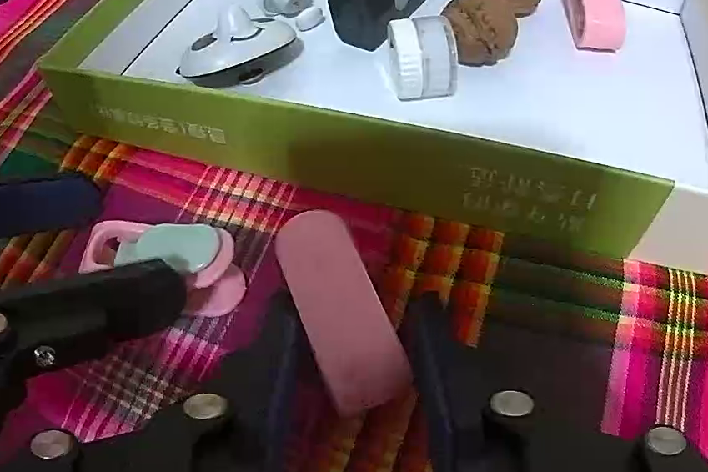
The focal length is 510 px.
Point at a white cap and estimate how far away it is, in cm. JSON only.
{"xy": [421, 61], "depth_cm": 15.8}
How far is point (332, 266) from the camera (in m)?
0.113
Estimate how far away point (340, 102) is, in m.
0.181
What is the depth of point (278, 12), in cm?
21.4
